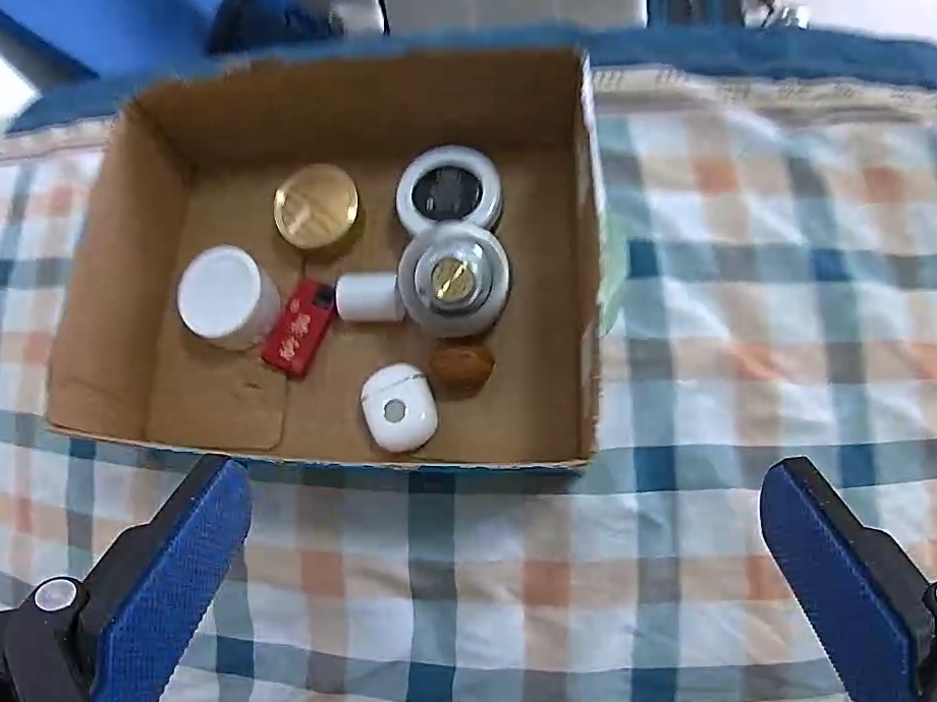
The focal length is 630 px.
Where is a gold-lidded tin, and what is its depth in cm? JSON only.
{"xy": [315, 207], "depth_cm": 44.4}
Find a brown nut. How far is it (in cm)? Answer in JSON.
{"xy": [460, 366], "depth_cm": 39.0}
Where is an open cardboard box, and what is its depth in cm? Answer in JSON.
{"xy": [100, 242], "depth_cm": 38.0}
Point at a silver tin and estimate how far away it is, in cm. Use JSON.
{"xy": [455, 281], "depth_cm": 37.7}
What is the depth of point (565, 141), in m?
0.47
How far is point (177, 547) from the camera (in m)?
0.08
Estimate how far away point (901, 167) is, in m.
0.44
